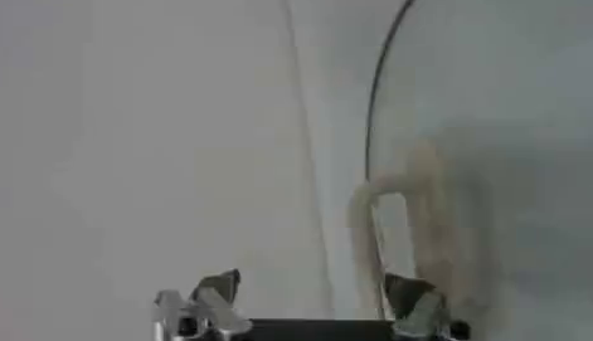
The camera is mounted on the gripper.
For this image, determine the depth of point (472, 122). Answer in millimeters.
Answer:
219
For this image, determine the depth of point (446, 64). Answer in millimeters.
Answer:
232
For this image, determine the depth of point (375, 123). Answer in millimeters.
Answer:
338
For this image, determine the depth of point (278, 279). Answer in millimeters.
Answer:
567
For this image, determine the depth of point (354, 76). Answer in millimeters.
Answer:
362
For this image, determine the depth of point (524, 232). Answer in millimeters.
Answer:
198
